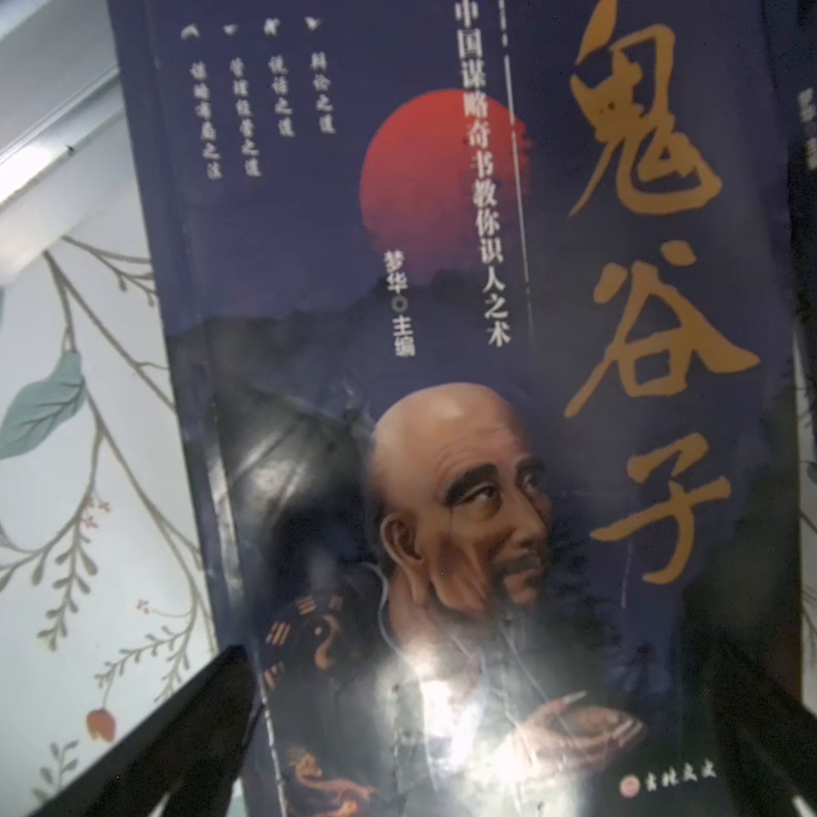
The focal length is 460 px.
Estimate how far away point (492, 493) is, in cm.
10.6
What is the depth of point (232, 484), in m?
0.101
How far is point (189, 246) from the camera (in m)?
0.096
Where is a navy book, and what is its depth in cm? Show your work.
Pixel: (468, 199)
Endpoints: (178, 408), (794, 408)
Size in the image = 794 - 178 = 616 px
Physical size ~ 14.4 cm
Distance from the camera = focal length * physical size / size in the image = 460 * 14.4 / 616 = 10.8 cm
